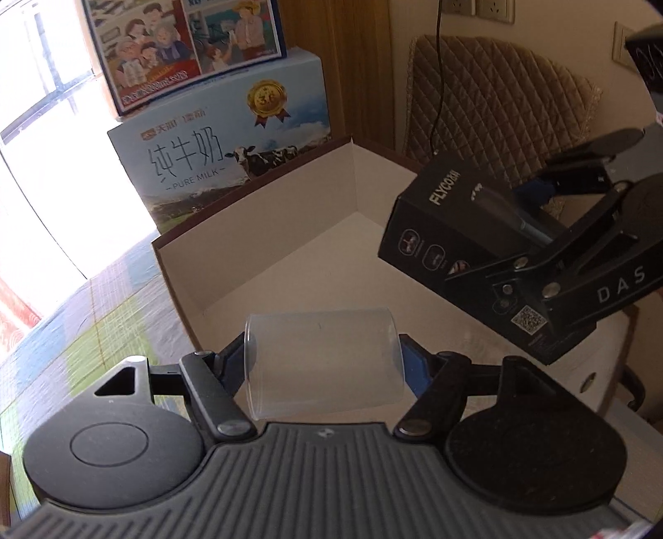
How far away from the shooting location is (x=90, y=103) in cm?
89.4

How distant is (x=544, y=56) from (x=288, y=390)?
66.4cm

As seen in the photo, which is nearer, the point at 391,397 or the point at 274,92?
the point at 391,397

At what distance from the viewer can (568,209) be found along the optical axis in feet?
1.74

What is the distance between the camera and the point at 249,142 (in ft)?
1.14

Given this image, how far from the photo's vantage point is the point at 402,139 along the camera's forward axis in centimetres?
78.4

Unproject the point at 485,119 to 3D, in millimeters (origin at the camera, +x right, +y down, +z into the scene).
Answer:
(329, -297, 522)

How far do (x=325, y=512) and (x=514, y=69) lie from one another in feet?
2.16

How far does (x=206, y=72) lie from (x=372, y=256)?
299 millimetres

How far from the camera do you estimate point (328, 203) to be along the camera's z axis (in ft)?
1.20

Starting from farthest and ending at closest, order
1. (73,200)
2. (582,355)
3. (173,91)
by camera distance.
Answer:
(73,200)
(173,91)
(582,355)

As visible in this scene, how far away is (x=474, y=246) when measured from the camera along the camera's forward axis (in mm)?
137

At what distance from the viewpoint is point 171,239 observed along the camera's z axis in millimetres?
254

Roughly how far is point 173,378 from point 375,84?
0.75 m

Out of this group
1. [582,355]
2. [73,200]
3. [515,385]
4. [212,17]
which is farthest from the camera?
[73,200]

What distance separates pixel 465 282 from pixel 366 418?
152 mm

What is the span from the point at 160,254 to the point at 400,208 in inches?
8.31

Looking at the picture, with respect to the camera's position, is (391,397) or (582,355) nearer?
(391,397)

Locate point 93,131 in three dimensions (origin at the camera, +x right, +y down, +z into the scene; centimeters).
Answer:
(-101.1, -57.8, 97.2)

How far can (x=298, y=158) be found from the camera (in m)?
0.31

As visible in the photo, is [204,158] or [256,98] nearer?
[256,98]

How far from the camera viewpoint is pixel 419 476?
0.146 ft

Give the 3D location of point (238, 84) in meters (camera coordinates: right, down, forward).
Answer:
(-0.097, -0.200, 0.294)
